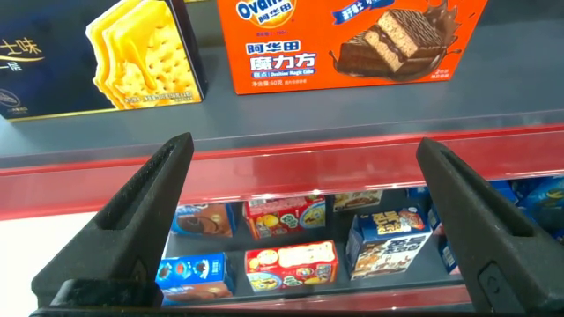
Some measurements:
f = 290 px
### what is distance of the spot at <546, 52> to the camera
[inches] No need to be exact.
10 inches.

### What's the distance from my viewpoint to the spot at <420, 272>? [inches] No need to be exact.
Depth: 19 inches.

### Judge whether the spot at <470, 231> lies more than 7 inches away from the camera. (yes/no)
No

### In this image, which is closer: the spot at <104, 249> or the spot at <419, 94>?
The spot at <104, 249> sits closer.

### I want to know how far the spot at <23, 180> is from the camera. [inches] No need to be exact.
Around 8 inches.

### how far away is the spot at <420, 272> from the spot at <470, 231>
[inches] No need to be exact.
Close to 19 inches.

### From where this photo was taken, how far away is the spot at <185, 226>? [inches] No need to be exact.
That's 21 inches.

